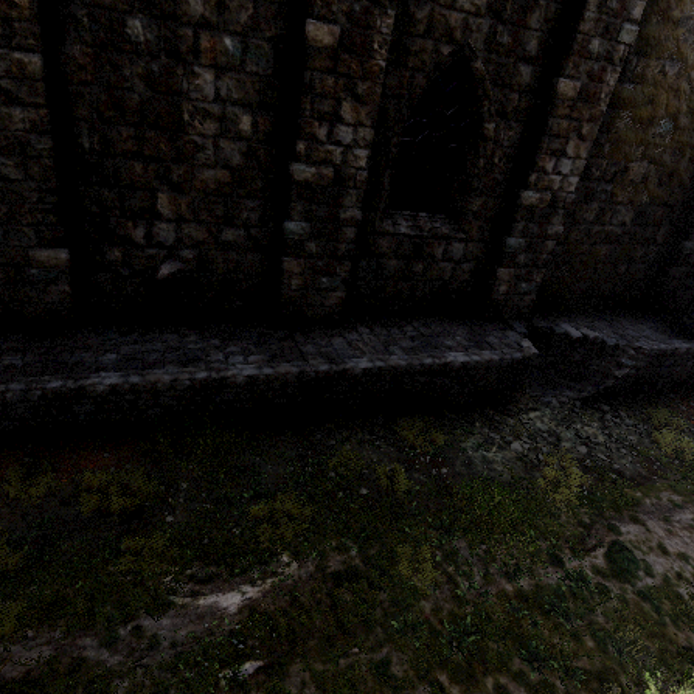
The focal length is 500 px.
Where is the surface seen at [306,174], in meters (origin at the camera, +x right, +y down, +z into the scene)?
(-0.67, -2.81, 7.92)

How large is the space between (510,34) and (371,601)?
8904 mm

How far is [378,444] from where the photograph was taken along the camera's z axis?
8.54m

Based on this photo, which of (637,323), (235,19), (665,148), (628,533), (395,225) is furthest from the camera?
(637,323)

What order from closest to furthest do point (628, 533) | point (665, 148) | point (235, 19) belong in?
point (235, 19) → point (628, 533) → point (665, 148)

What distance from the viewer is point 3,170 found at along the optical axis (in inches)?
262

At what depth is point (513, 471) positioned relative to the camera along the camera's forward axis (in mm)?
8741

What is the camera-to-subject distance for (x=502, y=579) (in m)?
6.76

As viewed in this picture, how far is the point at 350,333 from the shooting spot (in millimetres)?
9753

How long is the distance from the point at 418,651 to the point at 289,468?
3.00 m

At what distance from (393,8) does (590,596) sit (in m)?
8.65

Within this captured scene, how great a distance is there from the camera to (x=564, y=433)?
1000 cm

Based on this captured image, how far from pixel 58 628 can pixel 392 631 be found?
3.55 m

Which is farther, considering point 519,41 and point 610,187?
point 610,187

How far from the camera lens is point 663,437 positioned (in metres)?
10.2

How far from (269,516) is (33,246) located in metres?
5.34

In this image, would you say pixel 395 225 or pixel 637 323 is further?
pixel 637 323

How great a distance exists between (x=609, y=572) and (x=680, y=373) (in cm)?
673

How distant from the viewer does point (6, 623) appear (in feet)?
16.4

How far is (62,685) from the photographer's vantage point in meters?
4.74

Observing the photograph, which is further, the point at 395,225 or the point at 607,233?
the point at 607,233

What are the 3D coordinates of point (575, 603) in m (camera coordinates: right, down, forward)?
(2.95, 3.31, 6.71)

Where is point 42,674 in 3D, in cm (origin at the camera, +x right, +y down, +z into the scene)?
(-287, 307, 475)
